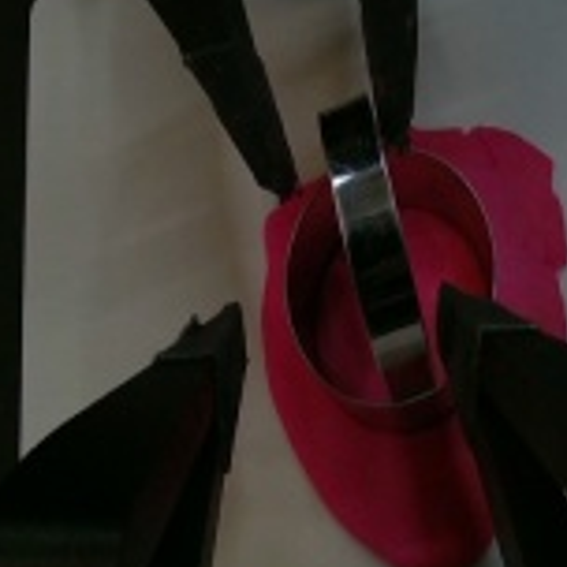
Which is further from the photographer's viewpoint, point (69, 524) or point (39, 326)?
point (39, 326)

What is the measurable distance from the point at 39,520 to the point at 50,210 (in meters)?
0.20

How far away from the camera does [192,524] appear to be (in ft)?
0.38

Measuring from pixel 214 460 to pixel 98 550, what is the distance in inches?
2.01

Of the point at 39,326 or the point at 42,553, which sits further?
the point at 39,326

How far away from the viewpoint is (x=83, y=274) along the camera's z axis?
0.24 meters

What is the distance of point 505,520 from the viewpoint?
0.372 ft

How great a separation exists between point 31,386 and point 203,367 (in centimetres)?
15.1

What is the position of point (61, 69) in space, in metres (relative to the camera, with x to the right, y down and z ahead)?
(-0.104, -0.076, 0.276)

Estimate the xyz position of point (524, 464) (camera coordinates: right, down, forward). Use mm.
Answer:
(48, 27, 116)

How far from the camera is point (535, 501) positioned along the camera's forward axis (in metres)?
0.11

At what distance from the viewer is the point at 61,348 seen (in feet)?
0.78

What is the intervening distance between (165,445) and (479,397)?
0.07 metres

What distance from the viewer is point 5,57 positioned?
0.29m

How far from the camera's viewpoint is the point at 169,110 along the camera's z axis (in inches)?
9.99

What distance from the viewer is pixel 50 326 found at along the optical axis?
0.24 meters
